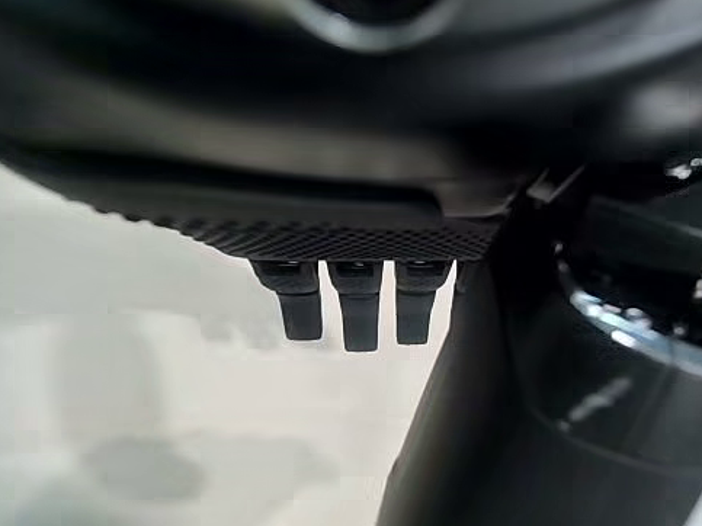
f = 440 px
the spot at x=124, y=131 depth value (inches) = 2
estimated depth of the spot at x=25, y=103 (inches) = 2
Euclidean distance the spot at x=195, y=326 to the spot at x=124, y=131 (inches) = 8
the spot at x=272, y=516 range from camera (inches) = 9
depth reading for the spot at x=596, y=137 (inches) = 2
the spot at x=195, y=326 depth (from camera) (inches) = 10
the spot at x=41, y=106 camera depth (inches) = 2
